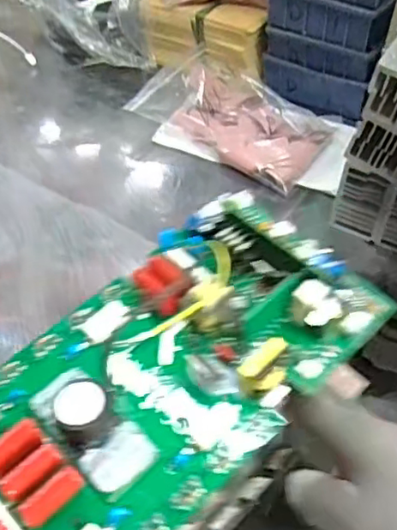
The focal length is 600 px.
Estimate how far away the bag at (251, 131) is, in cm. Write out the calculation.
Opposite edges: (145, 83), (337, 187)
Actual size ≈ 26.1 cm
Size in the image = sqrt((337 - 145)^2 + (187 - 83)^2) = 218 px
Distance = focal length * actual size / size in the image = 600 * 26.1 / 218 = 71.8 cm
